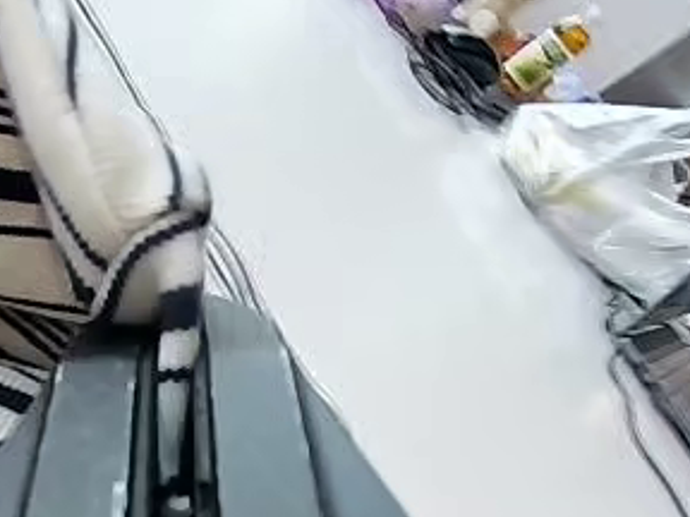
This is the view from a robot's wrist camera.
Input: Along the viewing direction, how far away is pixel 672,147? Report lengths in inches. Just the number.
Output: 33.0
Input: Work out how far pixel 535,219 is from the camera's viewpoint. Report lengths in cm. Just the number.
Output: 86.3
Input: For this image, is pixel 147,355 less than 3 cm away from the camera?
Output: no
